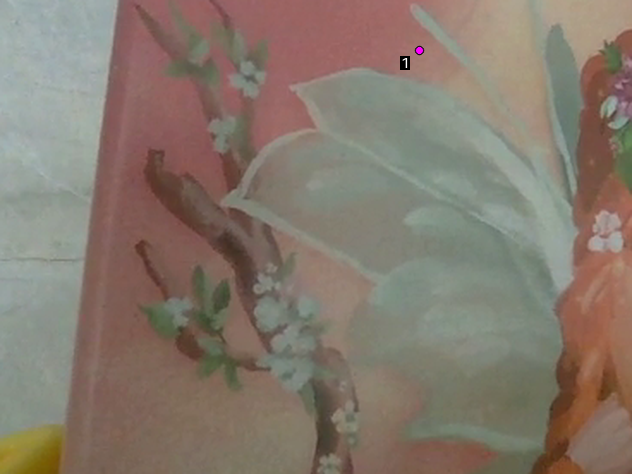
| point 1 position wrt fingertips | right: 0.1 in / up: 2.1 in / forward: 0.4 in |
